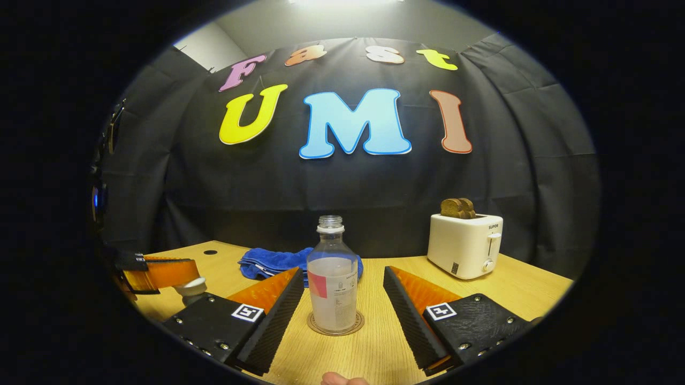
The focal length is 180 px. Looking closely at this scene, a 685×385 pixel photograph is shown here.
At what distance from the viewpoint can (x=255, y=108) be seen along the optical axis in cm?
56.1

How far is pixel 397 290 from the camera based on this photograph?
10.4cm

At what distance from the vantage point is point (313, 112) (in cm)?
51.8

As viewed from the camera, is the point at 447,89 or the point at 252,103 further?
the point at 252,103

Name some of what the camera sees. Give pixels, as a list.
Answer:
- bright ceiling light (344, 1)
- coaster (335, 333)
- table (374, 342)

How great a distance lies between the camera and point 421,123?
0.477 meters

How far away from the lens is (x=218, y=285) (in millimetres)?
264

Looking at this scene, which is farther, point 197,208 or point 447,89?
point 197,208

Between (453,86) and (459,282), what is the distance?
801 millimetres

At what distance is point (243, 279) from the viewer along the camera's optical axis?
1.046 feet

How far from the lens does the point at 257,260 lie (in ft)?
1.156

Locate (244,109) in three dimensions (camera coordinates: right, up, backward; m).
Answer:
(-0.433, 0.434, -0.567)

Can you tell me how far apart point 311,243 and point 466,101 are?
2.800 feet

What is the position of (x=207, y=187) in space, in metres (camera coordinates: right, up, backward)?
(-0.571, 0.042, -0.555)

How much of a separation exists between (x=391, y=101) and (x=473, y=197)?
0.459m

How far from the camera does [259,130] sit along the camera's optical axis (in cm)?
54.1

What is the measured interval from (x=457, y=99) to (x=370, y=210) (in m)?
0.618

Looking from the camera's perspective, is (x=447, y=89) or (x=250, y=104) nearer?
(x=447, y=89)
